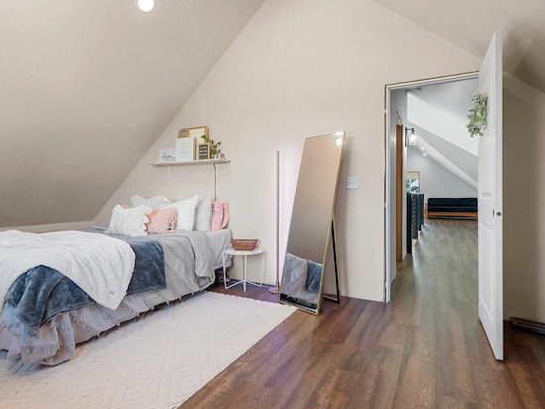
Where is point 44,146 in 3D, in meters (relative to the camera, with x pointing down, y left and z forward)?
(-0.61, 2.36, 3.40)

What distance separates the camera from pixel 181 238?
3.09 m

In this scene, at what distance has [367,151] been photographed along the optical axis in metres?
2.98

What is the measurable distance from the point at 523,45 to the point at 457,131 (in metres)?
4.77

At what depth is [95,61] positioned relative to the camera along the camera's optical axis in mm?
2987

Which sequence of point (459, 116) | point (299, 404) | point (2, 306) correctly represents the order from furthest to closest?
point (459, 116) → point (2, 306) → point (299, 404)

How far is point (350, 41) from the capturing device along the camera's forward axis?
9.92 feet

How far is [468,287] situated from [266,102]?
298 centimetres

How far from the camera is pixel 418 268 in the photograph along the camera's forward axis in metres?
4.23

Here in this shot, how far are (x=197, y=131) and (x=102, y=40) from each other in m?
1.35

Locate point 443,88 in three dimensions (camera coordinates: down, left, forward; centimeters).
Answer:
(-142, -209, 376)

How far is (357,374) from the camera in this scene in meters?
1.77

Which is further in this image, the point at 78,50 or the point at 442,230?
the point at 442,230

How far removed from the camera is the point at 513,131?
2.39 metres

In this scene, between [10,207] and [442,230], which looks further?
[442,230]

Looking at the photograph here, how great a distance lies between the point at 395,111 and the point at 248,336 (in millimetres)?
3044

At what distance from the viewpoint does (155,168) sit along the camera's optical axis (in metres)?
4.40

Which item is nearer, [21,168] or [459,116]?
[21,168]

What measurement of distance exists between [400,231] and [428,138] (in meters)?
4.53

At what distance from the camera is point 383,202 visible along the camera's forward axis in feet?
9.52

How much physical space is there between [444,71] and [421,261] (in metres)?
2.92

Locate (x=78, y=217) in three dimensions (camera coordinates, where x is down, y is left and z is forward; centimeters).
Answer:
(18, 275, 462)

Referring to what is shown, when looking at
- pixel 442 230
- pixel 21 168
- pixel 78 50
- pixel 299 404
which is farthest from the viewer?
pixel 442 230
